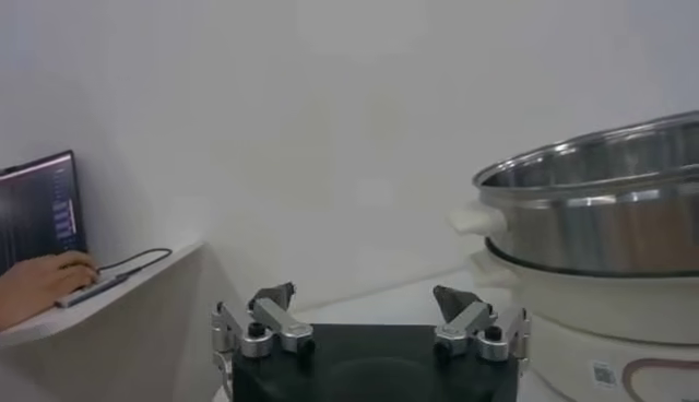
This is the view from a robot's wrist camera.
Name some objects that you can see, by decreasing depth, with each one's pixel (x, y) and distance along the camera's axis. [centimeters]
black laptop: [40, 210], 73.1 cm
white electric cooker: [592, 339], 28.8 cm
stainless steel steamer pot: [623, 201], 23.7 cm

